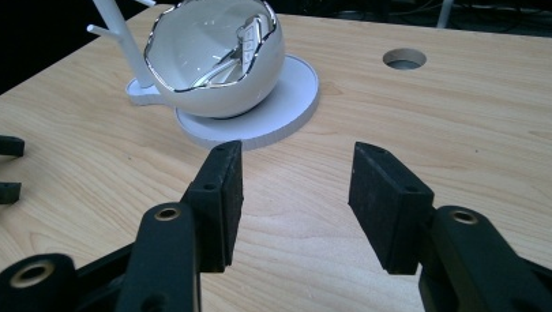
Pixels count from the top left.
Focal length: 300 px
Operator: how far away is the point at 15,119 from the camera in this shot
A: 120.3 cm
B: 58.7 cm
C: 41.0 cm
D: 84.1 cm
Robot: C
Operator: how far away is the point at 319,98 from the camera in this shot
A: 19.4 cm
B: 57.8 cm
C: 11.2 cm
D: 33.5 cm
Robot: D
Operator: how far away is the point at 231,271 from the camera in this shot
A: 14.4 cm
B: 21.7 cm
C: 32.7 cm
D: 9.5 cm
Robot: B
